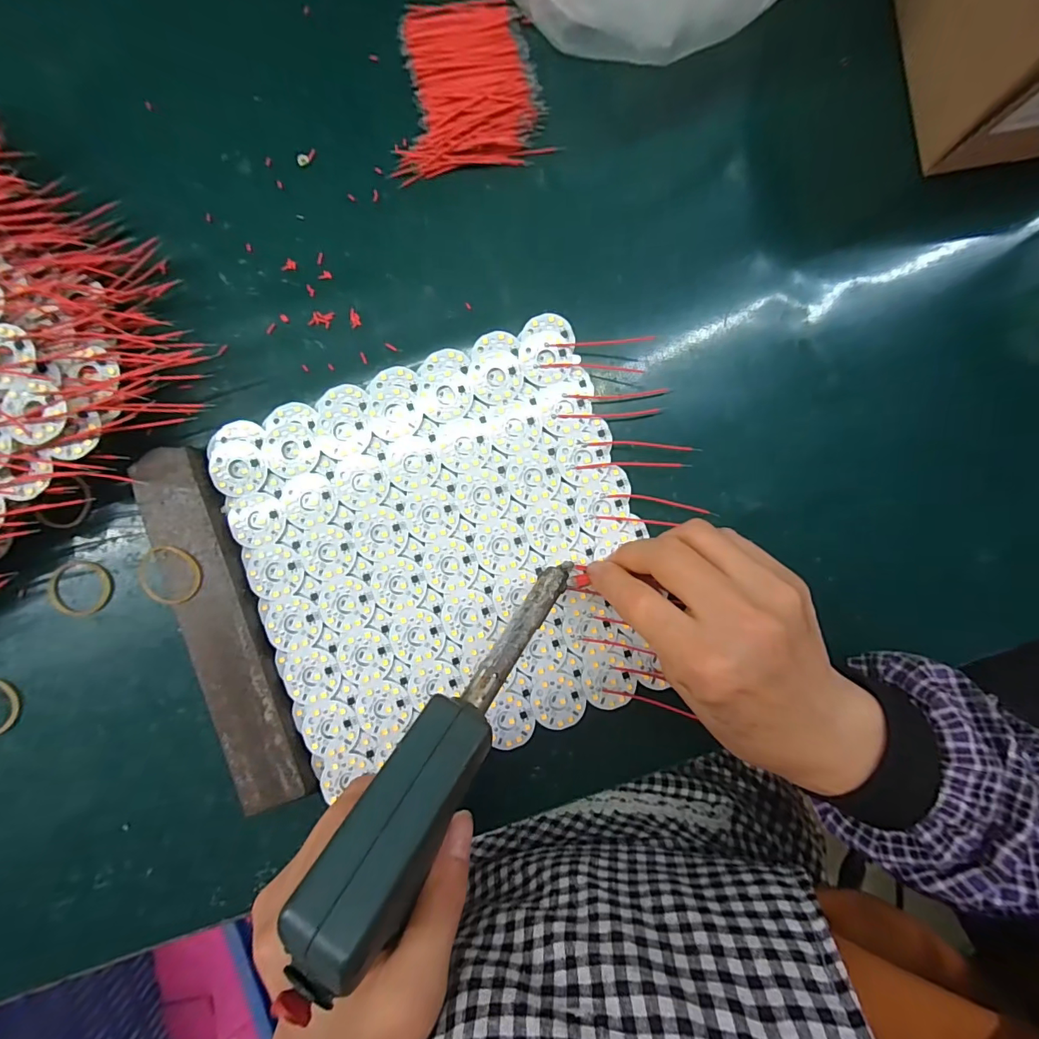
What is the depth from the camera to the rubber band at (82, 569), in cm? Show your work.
Edge pixels: (46, 589), (115, 589)
Actual size across the line of sight: about 3.9 cm
Size in pixels = 115 - 46 = 69 px
Focal length: about 470 px
Distance from the camera = focal length * actual size / size in pixels = 470 * 3.9 / 69 = 26.6 cm
